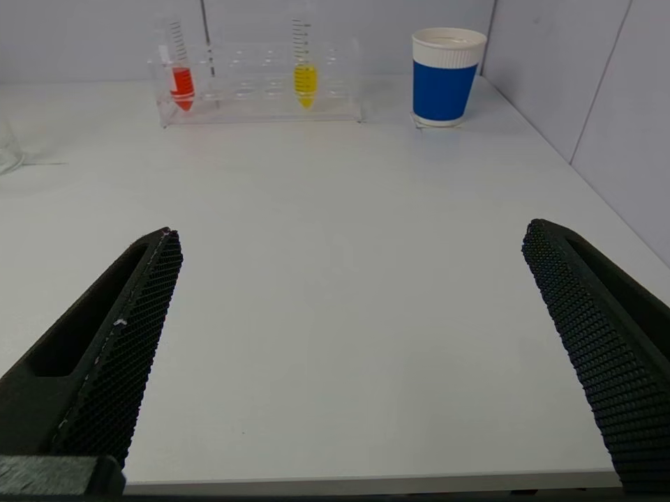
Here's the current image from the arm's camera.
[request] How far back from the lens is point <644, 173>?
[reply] 36 centimetres.
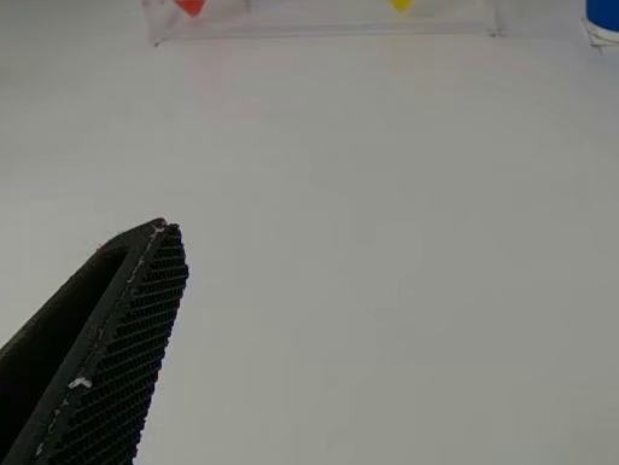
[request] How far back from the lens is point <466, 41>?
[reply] 52 centimetres.
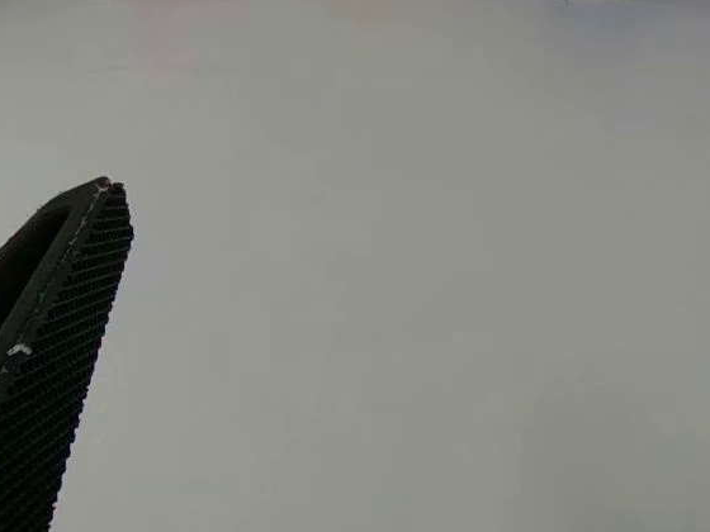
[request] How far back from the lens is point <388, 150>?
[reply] 38 centimetres.
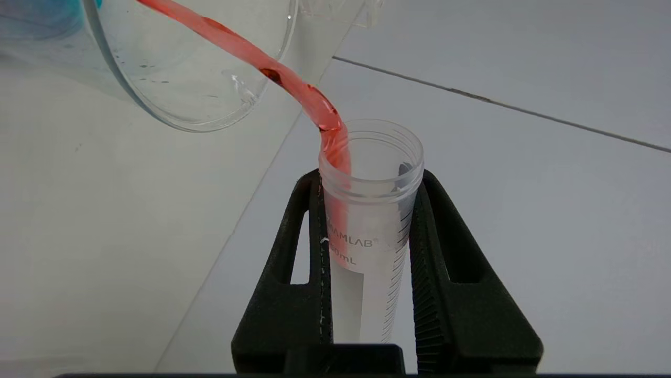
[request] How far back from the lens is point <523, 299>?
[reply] 30 centimetres.
